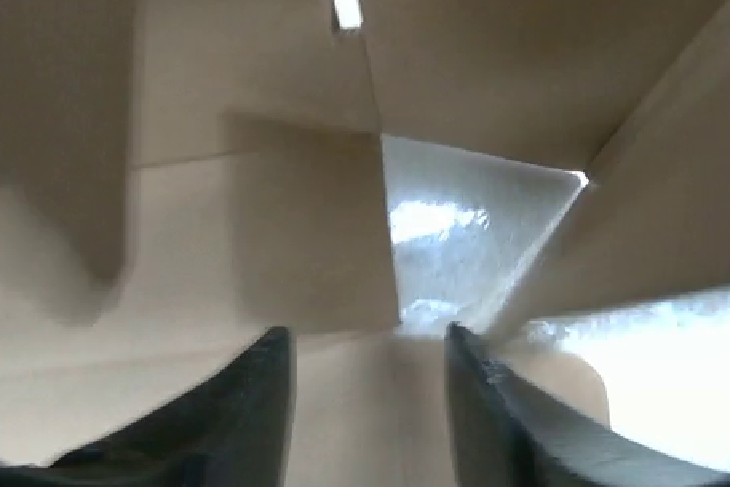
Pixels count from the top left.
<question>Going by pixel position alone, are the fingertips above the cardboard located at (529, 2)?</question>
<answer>no</answer>
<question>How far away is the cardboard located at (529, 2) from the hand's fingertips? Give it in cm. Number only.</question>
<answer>8.2</answer>
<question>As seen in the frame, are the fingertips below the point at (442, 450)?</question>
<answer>no</answer>
